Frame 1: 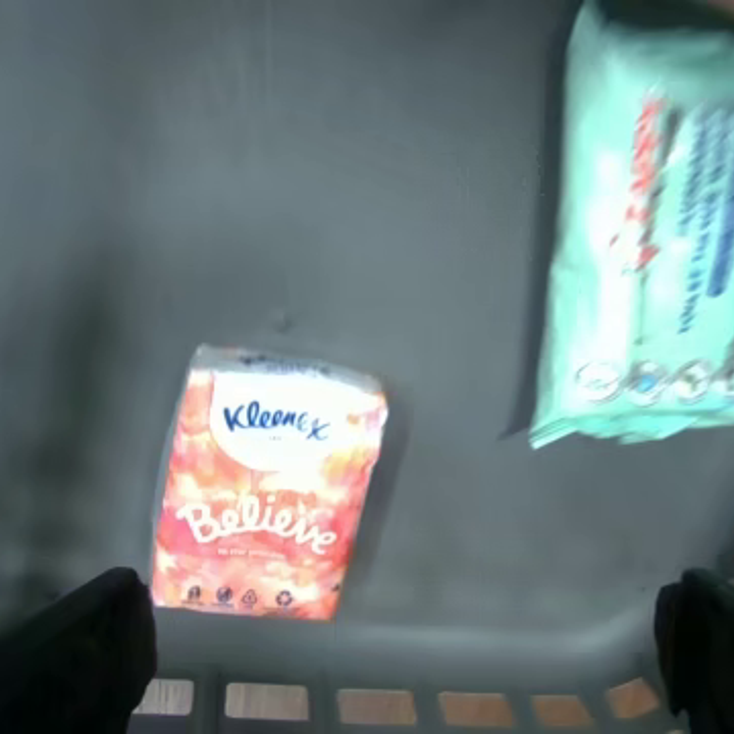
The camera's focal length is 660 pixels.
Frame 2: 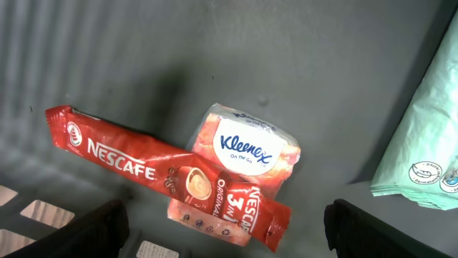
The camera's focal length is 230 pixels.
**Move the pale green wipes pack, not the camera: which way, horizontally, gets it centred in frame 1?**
left

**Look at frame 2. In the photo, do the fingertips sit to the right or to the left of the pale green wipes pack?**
left

